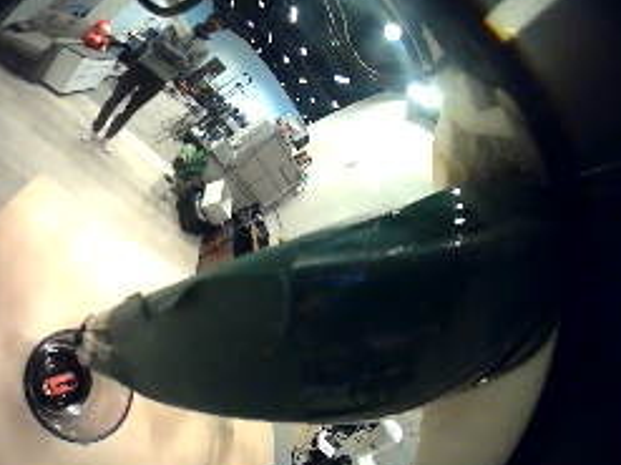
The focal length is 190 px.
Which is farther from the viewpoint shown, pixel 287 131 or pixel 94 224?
pixel 287 131

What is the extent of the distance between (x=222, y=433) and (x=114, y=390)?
52.3 cm

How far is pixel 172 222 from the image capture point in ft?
5.319

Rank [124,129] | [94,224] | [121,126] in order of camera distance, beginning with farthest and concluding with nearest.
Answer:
[124,129]
[121,126]
[94,224]

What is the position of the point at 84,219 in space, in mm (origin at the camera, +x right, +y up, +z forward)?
(-548, 76, 249)

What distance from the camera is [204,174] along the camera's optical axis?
6.333 ft

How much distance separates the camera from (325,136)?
3203 mm

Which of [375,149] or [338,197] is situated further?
[375,149]

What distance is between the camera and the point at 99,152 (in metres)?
0.963

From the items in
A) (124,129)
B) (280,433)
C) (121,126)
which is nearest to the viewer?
(280,433)

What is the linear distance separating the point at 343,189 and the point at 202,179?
1.626 m

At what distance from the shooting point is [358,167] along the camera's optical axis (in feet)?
8.161

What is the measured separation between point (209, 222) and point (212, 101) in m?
2.997

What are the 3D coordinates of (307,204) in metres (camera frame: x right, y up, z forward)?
(-0.022, 0.333, 2.387)

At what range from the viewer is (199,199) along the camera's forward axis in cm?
180.5

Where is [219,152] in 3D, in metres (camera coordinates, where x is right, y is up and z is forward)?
(-0.900, 0.933, 1.882)

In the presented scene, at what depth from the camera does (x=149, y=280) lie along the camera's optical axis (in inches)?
15.30

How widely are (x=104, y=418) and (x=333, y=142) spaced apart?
11.298 ft

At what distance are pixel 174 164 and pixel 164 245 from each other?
0.779 metres

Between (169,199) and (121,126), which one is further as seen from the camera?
(169,199)

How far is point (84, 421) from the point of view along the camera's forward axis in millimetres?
25

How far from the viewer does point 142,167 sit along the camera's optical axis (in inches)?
59.24

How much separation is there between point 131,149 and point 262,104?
4160 mm
